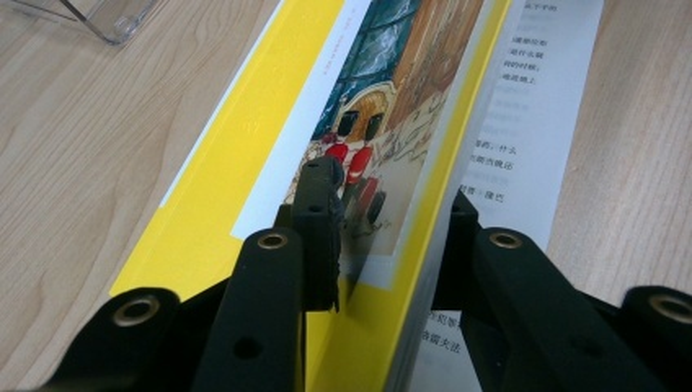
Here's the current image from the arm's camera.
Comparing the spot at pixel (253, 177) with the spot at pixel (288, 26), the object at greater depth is the spot at pixel (288, 26).
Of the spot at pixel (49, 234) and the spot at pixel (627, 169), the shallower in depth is the spot at pixel (627, 169).
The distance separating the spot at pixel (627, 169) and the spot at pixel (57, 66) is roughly 31.3 centimeters.
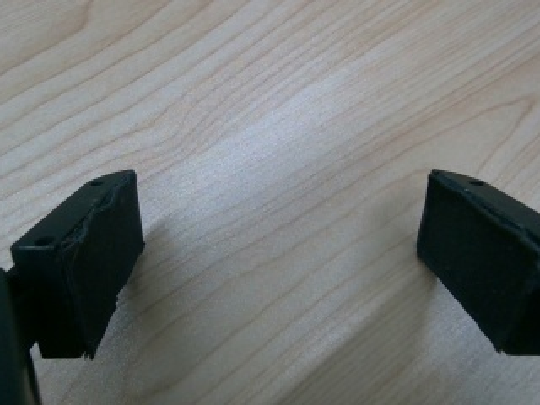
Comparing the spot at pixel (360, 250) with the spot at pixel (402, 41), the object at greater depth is the spot at pixel (402, 41).
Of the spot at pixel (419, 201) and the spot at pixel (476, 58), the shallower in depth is the spot at pixel (419, 201).
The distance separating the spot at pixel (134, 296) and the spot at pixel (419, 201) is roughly 8.5 centimeters.
